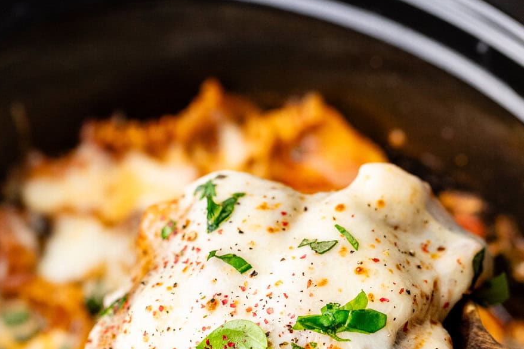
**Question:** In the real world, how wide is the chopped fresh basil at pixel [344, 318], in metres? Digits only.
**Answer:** 0.010

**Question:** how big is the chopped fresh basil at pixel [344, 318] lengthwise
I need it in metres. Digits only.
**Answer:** 0.025

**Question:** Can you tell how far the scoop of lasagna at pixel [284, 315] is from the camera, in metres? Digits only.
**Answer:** 0.371

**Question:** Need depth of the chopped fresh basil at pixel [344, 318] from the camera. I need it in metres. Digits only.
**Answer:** 0.368

